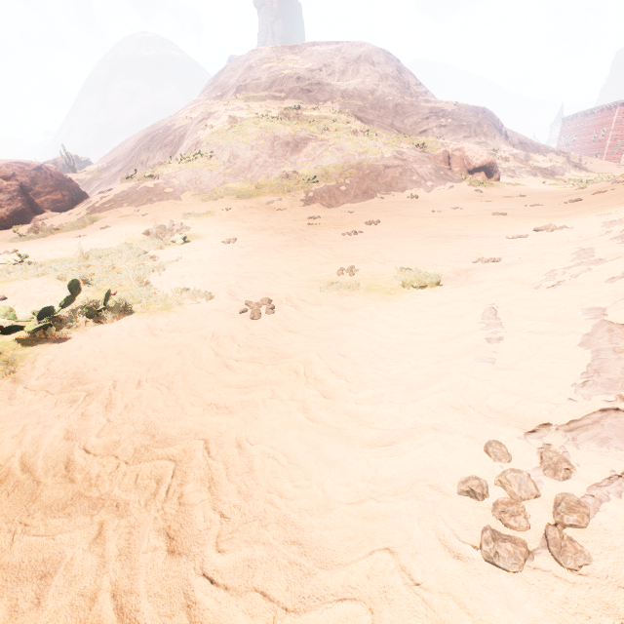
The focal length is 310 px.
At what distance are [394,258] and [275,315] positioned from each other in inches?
141

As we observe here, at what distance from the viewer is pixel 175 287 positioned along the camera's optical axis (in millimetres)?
5375

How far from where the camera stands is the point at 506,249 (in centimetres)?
638

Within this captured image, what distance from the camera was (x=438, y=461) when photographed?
1.79 meters

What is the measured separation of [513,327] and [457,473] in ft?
5.66

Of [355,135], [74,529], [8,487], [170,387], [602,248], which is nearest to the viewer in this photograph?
[74,529]

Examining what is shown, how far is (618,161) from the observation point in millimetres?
59594

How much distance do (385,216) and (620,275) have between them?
1061cm

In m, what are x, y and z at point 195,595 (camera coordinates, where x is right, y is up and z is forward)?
(-0.53, -1.28, 1.41)

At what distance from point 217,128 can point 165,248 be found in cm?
1970

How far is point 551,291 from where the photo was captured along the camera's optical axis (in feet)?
10.7

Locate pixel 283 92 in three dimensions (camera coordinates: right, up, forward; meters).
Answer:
(-3.82, 29.22, 41.47)

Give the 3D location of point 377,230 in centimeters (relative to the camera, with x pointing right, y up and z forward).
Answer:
(216, 267, 1023)

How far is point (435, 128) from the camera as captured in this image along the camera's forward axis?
39531 mm

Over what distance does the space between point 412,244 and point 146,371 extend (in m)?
6.83

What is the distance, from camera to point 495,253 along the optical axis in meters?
6.25

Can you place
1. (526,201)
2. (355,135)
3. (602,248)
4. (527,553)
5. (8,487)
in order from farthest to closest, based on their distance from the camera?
(355,135) > (526,201) > (602,248) > (8,487) > (527,553)

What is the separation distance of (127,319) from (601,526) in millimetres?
5038

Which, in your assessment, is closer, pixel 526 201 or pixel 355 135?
pixel 526 201

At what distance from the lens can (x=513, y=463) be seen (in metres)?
1.61

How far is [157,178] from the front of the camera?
17125 mm

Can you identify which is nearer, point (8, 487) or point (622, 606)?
point (622, 606)

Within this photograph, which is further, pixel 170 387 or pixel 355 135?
pixel 355 135
